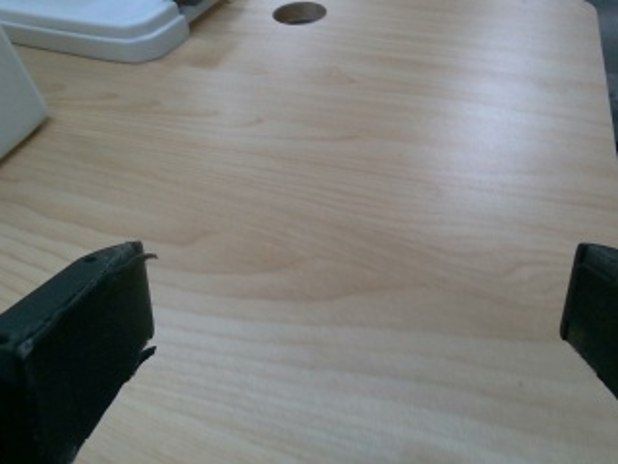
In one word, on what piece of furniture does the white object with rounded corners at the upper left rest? Table
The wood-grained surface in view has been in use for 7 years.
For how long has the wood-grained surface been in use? It has been in use for 7 years.
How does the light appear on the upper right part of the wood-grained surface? It appears as a soft, pale glare reflected from the surface.
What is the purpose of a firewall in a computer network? A firewall monitors network traffic and blocks connections that its rules do not permit.
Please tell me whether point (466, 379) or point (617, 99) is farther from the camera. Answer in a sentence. It would be point (617, 99).
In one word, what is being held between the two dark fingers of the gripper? Nothing
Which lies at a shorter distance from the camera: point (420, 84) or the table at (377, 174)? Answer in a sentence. The table at (377, 174) is nearer.
